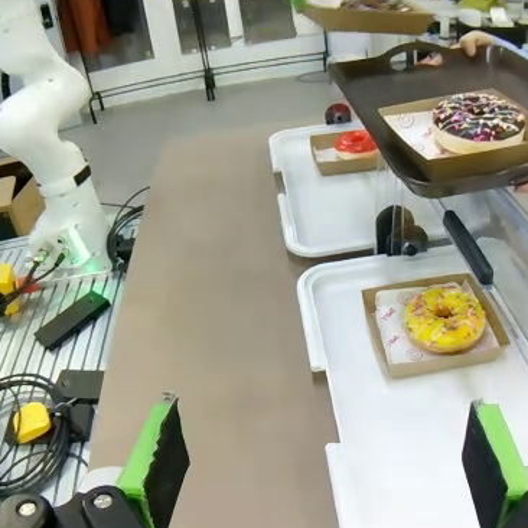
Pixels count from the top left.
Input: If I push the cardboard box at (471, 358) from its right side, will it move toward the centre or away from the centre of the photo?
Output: Toward the centre
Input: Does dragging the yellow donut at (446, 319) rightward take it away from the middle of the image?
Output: Yes
